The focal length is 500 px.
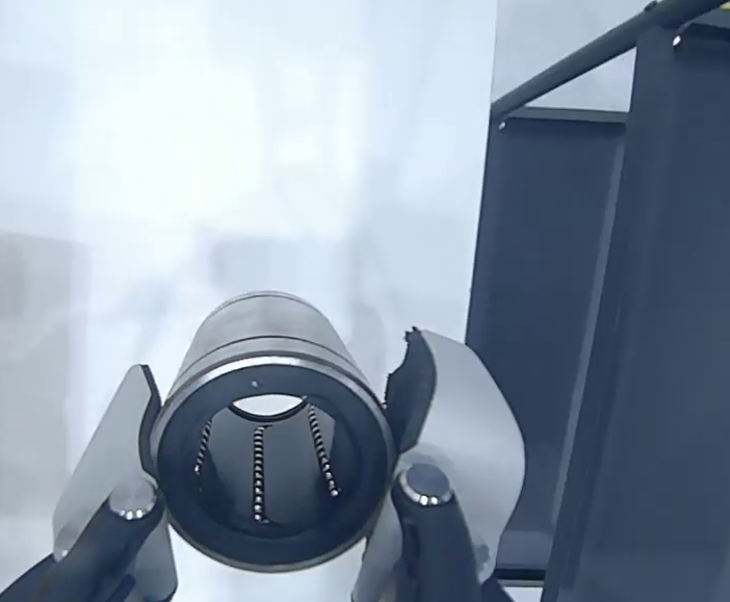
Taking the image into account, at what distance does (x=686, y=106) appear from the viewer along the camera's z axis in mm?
507

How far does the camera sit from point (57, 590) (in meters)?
0.061

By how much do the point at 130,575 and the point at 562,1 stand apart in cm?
101.0

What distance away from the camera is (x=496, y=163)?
2.866 ft

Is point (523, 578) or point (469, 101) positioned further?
point (523, 578)

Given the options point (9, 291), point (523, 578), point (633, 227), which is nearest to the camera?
point (9, 291)

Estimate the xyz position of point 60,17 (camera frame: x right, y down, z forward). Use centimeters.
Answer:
(-13.0, -12.5, 20.5)

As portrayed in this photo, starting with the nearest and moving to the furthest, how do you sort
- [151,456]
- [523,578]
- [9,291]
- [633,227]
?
[151,456] < [9,291] < [633,227] < [523,578]

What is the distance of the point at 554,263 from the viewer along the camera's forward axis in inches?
35.89

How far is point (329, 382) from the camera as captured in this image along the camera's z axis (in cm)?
9.7

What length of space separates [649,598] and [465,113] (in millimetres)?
601

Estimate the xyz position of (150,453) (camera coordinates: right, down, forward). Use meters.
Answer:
(-0.043, 0.031, 0.092)

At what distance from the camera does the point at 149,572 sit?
0.078m

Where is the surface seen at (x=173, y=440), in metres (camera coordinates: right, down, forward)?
(-0.038, 0.028, 0.092)

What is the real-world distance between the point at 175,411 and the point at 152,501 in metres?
0.019

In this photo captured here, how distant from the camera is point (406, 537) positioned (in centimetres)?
8.3

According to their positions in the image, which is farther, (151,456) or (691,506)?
(691,506)

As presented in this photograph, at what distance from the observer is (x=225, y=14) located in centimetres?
22.1

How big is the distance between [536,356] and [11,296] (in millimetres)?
858

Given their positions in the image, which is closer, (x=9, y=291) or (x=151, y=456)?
(x=151, y=456)

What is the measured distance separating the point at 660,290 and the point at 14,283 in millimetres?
545

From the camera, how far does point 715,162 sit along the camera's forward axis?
0.521 meters

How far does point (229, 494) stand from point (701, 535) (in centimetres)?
65.4
